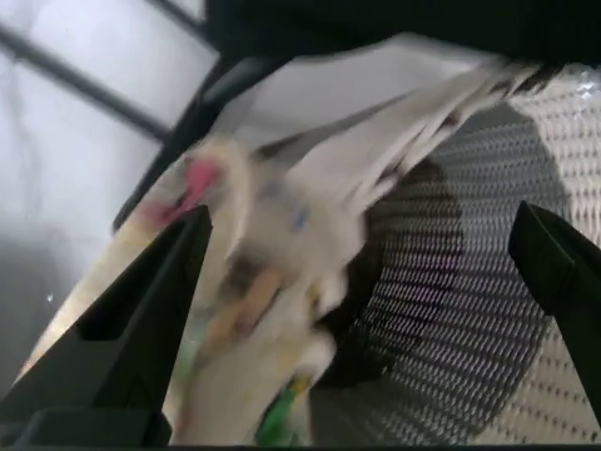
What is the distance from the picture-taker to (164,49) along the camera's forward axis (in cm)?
52.3

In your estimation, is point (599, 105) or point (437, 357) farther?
point (437, 357)

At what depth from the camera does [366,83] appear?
0.66 metres

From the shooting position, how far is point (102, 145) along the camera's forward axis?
502mm

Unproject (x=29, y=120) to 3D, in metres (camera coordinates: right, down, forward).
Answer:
(-0.299, -0.116, 0.469)

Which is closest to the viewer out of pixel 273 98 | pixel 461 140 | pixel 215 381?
pixel 215 381

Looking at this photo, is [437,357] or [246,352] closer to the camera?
[246,352]

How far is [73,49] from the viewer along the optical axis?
48.0cm

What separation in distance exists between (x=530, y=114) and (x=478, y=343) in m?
0.27

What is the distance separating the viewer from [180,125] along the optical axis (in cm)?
52.6

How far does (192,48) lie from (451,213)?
0.42 metres

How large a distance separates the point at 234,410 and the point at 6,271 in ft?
1.55

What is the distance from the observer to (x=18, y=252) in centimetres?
47.4

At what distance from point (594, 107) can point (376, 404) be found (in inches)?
14.50

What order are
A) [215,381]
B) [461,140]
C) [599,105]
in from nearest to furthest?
[215,381] → [599,105] → [461,140]

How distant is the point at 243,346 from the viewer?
110 mm

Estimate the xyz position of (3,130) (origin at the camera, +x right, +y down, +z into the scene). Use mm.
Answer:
(-320, -102, 460)

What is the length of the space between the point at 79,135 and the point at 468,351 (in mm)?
524

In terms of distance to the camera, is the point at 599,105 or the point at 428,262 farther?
the point at 428,262

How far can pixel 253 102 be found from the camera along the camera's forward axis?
0.58 metres

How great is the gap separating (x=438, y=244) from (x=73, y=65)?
1.745 ft

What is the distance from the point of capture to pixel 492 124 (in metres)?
0.42

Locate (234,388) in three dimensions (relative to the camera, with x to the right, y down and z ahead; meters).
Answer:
(-0.018, 0.044, 0.111)
